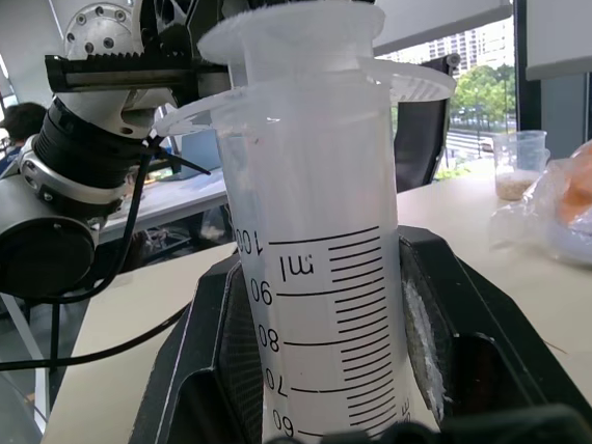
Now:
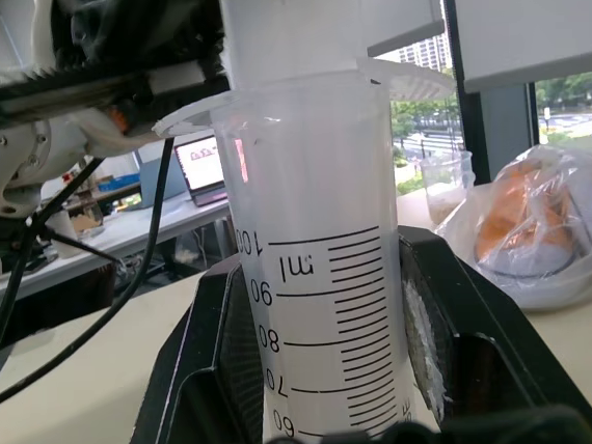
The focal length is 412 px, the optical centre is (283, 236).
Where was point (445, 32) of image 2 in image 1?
[510, 17]
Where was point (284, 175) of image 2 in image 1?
moved
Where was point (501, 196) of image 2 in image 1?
[580, 171]
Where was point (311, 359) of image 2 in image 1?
moved
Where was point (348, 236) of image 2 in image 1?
moved
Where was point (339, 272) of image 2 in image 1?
moved
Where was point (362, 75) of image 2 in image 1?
moved
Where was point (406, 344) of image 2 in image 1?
on the gripper
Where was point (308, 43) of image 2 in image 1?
moved
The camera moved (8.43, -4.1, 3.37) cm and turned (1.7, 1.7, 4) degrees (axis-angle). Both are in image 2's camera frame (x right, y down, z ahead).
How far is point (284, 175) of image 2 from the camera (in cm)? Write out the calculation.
In image 1: it moved, so can't triangulate
Depth ≈ 7.3 cm
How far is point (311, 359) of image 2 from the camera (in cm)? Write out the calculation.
In image 1: it moved, so can't triangulate
Depth ≈ 8.0 cm
